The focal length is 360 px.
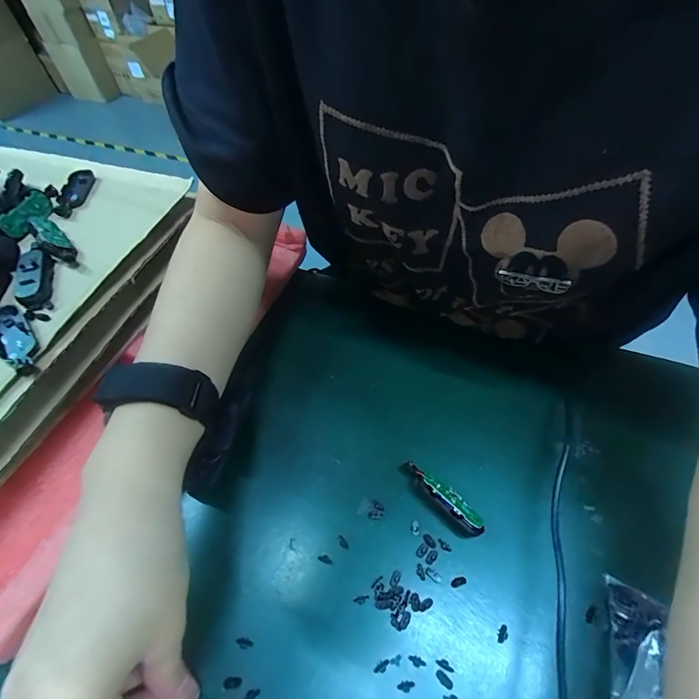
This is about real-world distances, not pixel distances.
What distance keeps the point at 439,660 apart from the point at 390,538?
0.061 metres

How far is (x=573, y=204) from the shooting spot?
0.158 meters

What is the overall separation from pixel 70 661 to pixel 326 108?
253mm

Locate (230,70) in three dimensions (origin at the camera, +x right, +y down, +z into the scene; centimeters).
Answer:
(-6.4, -15.0, 19.5)

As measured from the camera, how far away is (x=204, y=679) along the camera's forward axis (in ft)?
0.609

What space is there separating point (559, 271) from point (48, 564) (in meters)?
0.305

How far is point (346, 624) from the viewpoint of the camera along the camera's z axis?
0.653ft

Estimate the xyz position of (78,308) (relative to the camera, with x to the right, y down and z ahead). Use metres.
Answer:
(-0.178, -0.027, 0.239)

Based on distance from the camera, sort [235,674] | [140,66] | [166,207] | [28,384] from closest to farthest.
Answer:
1. [235,674]
2. [28,384]
3. [166,207]
4. [140,66]

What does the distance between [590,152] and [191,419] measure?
21.9cm

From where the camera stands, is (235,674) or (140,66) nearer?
(235,674)

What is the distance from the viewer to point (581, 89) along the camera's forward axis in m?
0.136

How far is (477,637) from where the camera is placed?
0.194 meters

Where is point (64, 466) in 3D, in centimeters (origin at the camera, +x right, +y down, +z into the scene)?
(-18.8, 7.7, 24.0)

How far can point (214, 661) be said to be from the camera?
19.1 centimetres

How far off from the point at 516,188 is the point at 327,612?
241 mm

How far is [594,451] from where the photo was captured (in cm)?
25.2

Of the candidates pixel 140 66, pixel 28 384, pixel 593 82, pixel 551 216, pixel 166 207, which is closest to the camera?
pixel 593 82

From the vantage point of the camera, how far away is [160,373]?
19.5cm

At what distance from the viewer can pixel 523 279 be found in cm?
19.9

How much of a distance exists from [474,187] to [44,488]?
30.8 centimetres

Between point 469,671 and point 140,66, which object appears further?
point 140,66
